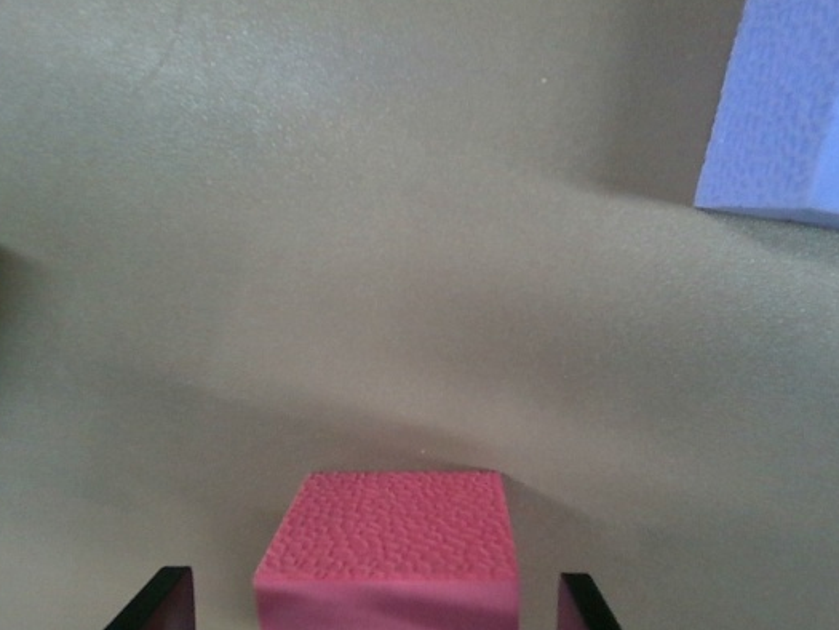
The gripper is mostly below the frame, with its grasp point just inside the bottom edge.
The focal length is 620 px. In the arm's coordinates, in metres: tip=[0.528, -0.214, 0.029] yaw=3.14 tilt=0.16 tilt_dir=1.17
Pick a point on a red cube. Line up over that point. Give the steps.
Red cube: pixel (387, 610)
Spot straight below the gripper: (376, 602)
Offset right in the image ≈ 0.006 m
Offset up in the image ≈ 0.014 m
Image right, in the arm's axes = (cos(yaw), sin(yaw)) = (cos(3.14), sin(3.14)) = (-1.000, 0.002)
Image up, in the arm's axes = (-sin(yaw), cos(yaw)) = (-0.002, -1.000)
Move = offset right × image right + offset up × image up = 0.006 × (-1.000, 0.002) + 0.014 × (-0.002, -1.000) = (-0.006, -0.014) m
Target = tip + move = (0.528, -0.214) + (-0.006, -0.014) = (0.522, -0.228) m
Length of the move = √((-0.006)² + (-0.014)²) = 0.015 m
Lined up to begin with (within 0.02 m)? 0.015 < 0.02, so yes
